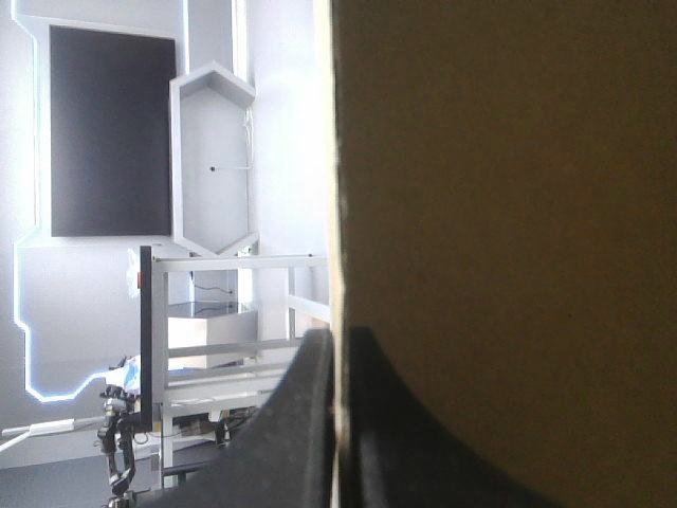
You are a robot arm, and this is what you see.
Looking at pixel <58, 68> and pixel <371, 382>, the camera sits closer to pixel <371, 382>.
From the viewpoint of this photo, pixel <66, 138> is 3.17 m away.
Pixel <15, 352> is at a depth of 3.35 m.
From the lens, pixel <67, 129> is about 3.17 m away.
